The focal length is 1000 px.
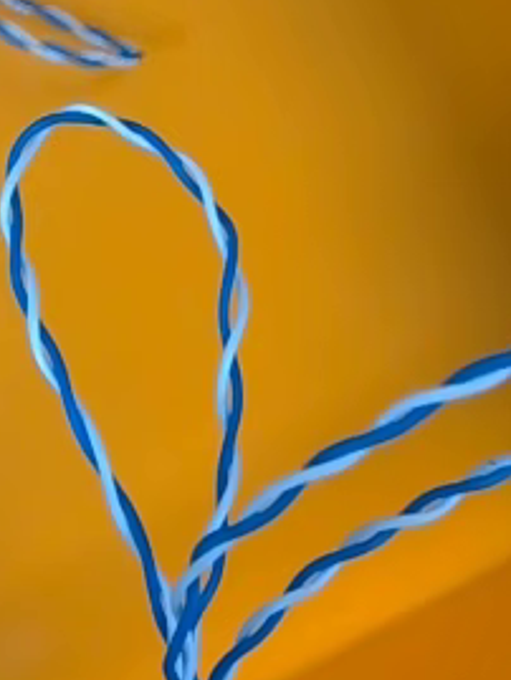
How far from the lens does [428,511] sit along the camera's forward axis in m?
0.21

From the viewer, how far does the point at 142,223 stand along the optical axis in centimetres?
18.2

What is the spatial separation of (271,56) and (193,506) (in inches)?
3.54

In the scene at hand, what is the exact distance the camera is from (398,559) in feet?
0.70

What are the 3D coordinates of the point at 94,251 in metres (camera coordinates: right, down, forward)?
(-0.030, -0.016, 0.183)

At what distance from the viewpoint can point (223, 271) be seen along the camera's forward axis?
7.31 inches

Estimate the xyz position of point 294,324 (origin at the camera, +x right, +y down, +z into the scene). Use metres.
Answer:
(0.007, -0.003, 0.192)

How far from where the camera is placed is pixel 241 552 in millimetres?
208

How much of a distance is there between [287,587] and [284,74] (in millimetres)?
105

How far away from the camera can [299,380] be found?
19.6 centimetres

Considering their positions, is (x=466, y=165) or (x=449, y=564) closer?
(x=466, y=165)

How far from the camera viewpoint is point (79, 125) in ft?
0.57

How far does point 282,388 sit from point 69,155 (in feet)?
0.20

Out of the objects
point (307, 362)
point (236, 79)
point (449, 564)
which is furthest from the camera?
point (449, 564)

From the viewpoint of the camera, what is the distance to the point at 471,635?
20.8 cm

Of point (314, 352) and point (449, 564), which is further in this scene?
point (449, 564)

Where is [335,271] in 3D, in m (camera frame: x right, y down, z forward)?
(0.015, -0.013, 0.190)

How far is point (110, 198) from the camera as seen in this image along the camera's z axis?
0.590ft

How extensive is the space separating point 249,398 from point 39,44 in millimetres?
77

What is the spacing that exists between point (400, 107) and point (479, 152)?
1.7cm

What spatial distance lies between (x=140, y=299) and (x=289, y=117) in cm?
4.4

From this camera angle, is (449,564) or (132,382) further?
(449,564)

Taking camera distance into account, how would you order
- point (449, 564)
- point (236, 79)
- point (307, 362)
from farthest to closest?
1. point (449, 564)
2. point (307, 362)
3. point (236, 79)
